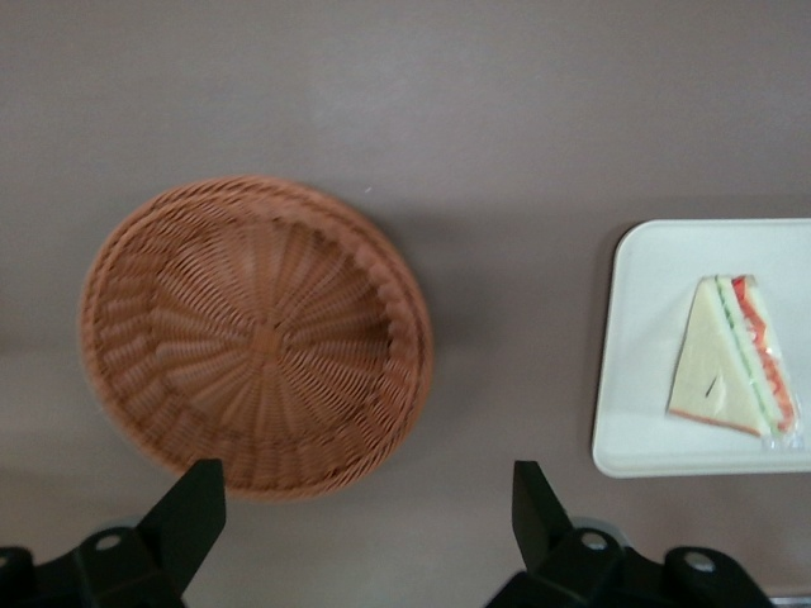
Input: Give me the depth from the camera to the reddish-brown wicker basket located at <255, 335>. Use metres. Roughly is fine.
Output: It's 0.45 metres away.
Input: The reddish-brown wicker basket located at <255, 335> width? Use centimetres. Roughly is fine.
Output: Probably around 29 centimetres.
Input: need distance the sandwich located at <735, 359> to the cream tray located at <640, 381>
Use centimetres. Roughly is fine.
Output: It's about 9 centimetres.
